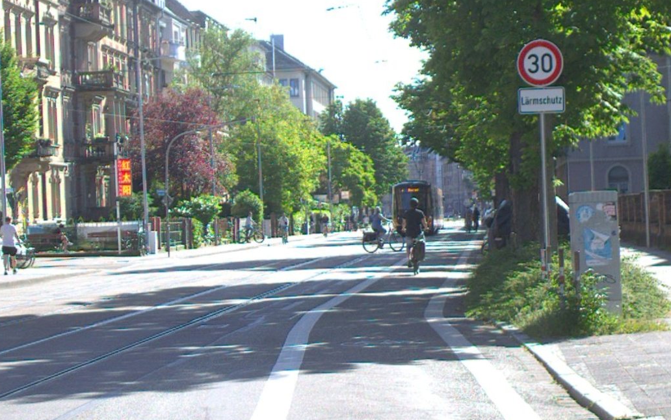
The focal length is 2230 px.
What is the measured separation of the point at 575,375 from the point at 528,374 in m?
0.44

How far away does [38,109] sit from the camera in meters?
78.0

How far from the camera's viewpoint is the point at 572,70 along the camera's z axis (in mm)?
28853

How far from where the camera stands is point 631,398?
1743cm

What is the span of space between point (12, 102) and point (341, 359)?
186ft

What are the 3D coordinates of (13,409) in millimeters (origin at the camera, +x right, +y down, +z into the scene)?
(-2570, 1579, 17657)

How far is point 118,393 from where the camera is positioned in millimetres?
18829

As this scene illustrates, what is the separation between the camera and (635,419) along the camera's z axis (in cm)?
1558

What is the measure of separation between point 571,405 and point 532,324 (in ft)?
28.7

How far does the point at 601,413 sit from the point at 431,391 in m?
1.71

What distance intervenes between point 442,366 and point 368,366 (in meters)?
0.69

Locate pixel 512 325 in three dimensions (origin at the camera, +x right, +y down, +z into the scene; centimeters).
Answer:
(220, 142, 2781)

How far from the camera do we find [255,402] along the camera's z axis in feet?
57.1

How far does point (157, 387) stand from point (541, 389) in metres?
3.35

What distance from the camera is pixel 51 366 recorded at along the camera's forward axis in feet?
75.1

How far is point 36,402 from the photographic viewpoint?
1829 centimetres

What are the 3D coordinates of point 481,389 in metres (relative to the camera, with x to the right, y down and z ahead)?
(1.21, 1.48, 18.58)

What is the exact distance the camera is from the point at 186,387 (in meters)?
19.4
